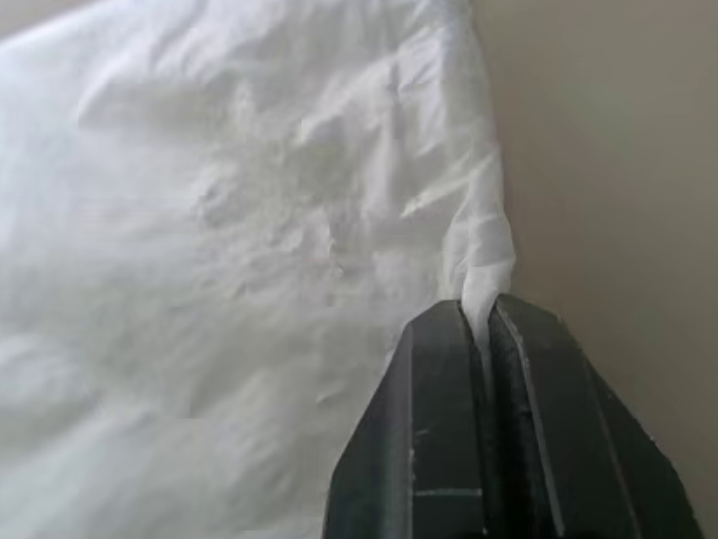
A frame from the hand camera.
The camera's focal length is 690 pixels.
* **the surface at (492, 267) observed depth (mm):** 101
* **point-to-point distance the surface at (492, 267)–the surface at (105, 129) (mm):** 109
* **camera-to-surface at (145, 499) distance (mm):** 99
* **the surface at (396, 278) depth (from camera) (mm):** 111
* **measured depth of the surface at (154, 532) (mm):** 95
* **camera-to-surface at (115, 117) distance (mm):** 169
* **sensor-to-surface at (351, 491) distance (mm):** 64
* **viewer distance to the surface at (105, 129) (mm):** 168
